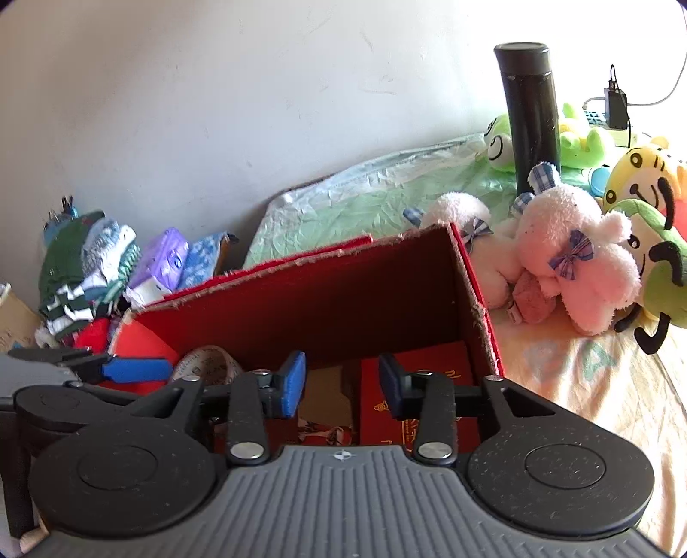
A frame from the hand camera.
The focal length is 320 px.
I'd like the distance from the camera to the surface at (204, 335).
280 mm
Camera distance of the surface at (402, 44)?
423 mm
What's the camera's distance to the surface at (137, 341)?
261 mm
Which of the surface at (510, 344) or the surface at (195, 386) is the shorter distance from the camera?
The surface at (195, 386)
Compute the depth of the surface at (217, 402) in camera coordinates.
83 mm
